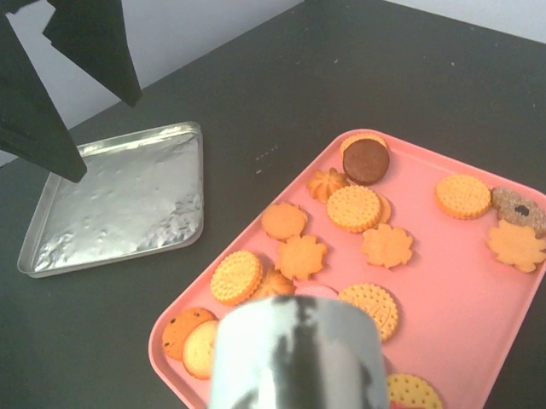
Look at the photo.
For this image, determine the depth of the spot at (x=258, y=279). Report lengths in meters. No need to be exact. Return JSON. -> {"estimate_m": 0.29}
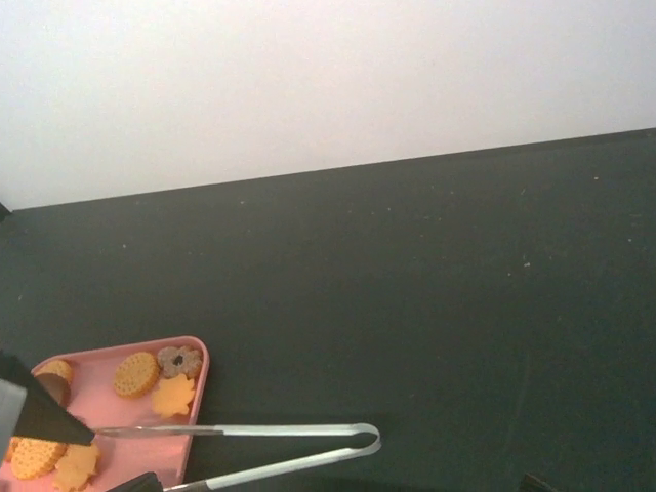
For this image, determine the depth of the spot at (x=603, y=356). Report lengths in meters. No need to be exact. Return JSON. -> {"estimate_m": 0.33}
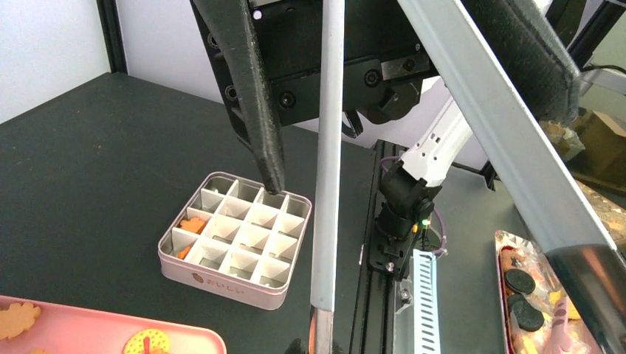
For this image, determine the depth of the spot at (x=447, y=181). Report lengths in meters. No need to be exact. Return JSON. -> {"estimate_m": 0.77}
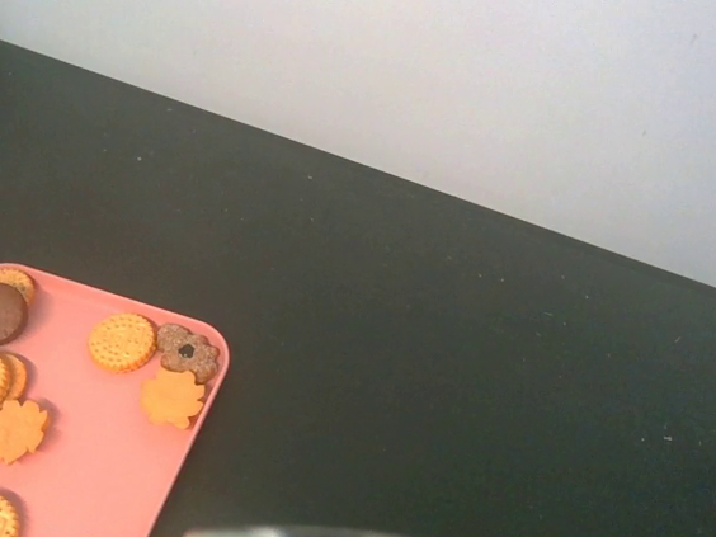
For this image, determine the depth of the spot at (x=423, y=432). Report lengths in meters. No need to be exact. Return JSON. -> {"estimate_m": 0.38}
